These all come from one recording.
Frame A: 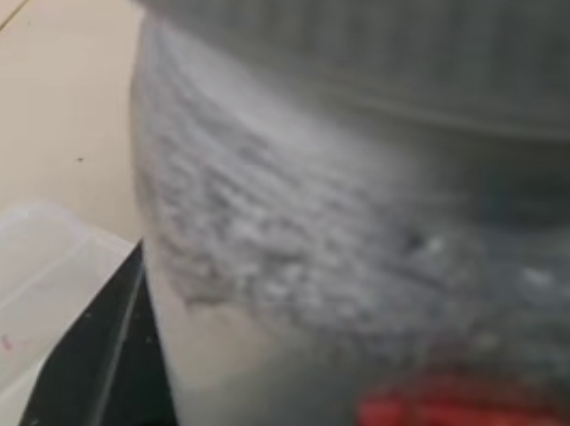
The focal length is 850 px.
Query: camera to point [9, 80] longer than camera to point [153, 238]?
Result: Yes
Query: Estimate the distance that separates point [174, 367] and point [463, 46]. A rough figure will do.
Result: Approximately 3 centimeters
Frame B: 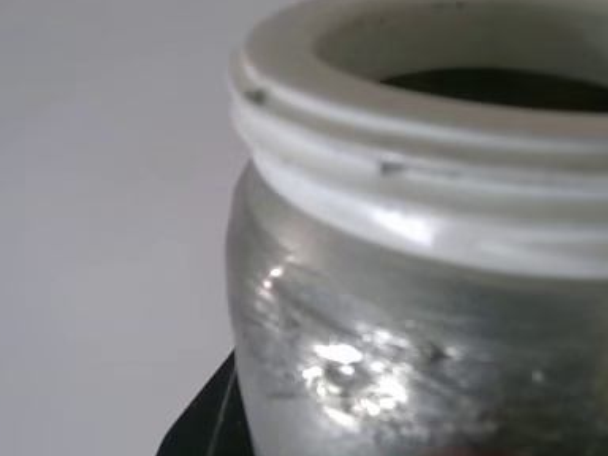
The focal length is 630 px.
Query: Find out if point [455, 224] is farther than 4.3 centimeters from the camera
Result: Yes
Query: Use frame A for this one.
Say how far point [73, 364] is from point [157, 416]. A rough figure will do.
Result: Approximately 1 centimeter
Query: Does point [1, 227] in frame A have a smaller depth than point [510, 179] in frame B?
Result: No
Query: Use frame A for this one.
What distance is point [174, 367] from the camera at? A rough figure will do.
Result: Approximately 6 centimeters
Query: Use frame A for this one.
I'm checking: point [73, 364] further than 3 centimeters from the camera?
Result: Yes
